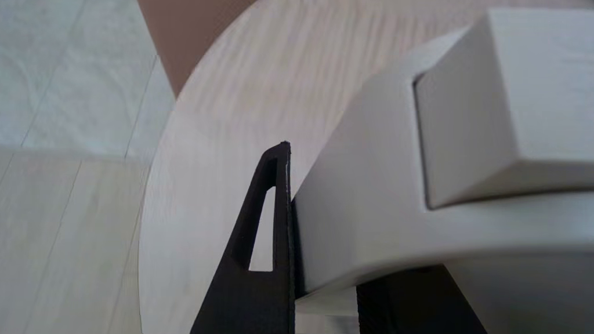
Pixel [95, 309] is how far from the camera? Report lengths in cm. 93.8 centimeters
is pixel [113, 145] behind pixel [433, 329] depth-wise
Answer yes or no. yes
Which sits further from the lens, pixel [247, 294] or pixel [78, 260]? pixel [78, 260]
How much depth separates pixel [283, 65] from pixel [105, 32]? Report lengths in cm. 95.4 centimeters
